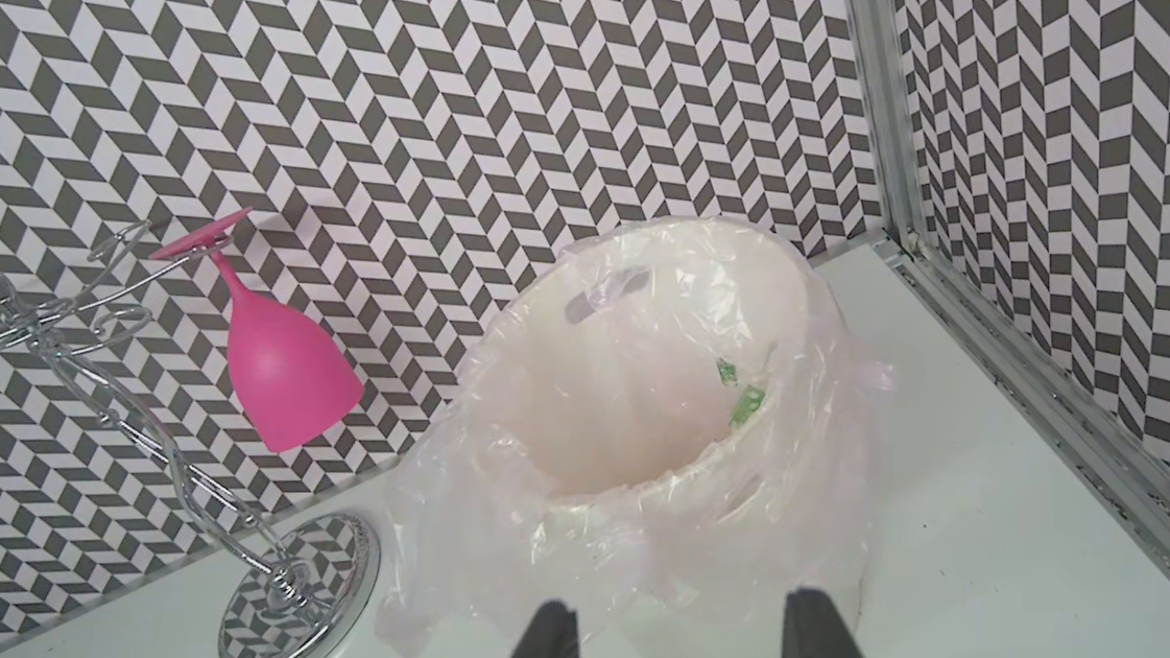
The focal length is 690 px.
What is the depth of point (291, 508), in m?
0.739
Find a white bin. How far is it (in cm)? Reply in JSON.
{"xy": [519, 336], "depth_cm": 40.9}
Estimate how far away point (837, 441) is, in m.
0.329
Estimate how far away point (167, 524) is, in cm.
71.9
